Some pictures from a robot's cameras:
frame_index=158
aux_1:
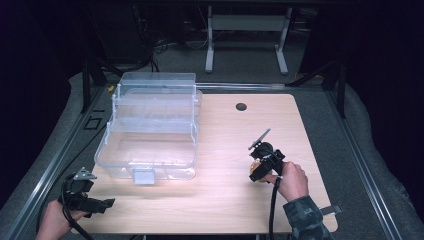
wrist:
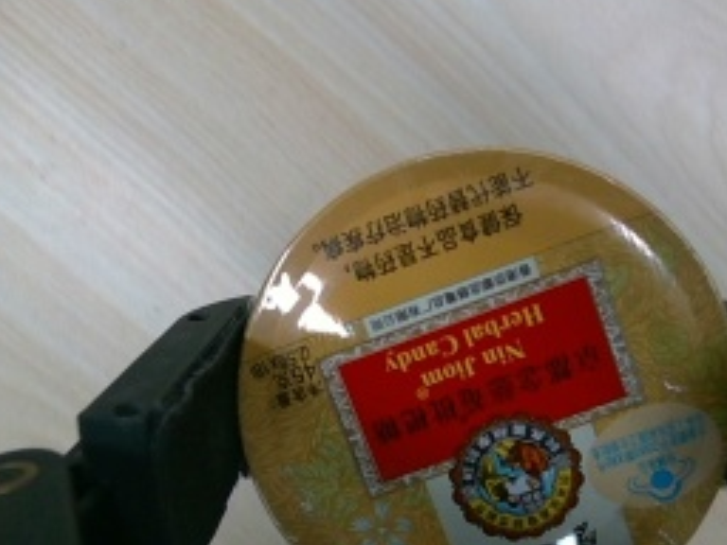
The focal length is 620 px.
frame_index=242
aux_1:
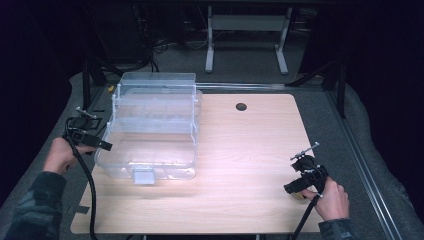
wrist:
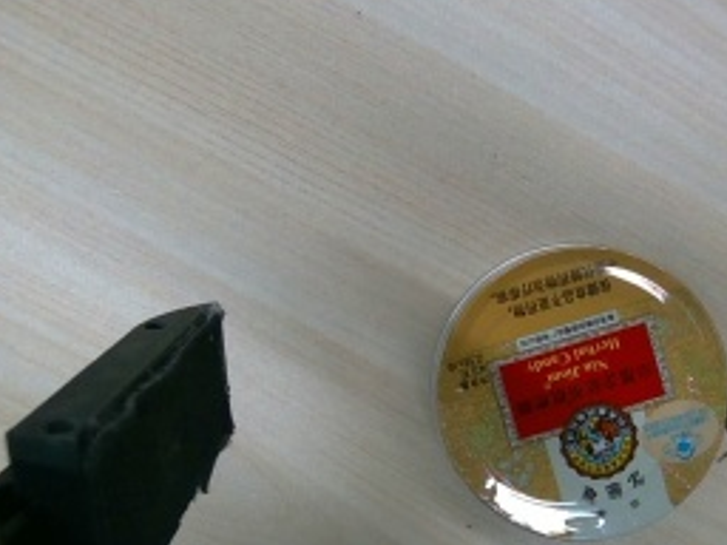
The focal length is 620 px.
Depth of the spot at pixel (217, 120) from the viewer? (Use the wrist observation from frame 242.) ~17.0 cm
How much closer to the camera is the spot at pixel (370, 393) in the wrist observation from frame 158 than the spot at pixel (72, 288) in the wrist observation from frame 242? 9.9 cm
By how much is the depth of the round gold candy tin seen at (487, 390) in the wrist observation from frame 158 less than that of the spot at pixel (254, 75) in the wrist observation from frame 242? 9.8 cm
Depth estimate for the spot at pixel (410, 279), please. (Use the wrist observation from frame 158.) ~7.2 cm
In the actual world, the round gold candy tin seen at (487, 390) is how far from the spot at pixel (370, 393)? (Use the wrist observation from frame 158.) ~1.4 cm
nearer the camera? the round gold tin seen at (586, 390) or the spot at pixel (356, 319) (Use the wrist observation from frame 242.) the round gold tin seen at (586, 390)
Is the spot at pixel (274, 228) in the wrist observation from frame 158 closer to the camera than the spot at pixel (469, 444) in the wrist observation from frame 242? no
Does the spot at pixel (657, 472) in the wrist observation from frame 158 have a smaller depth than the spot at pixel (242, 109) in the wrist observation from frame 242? yes
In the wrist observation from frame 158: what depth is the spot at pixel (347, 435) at ~7.4 cm
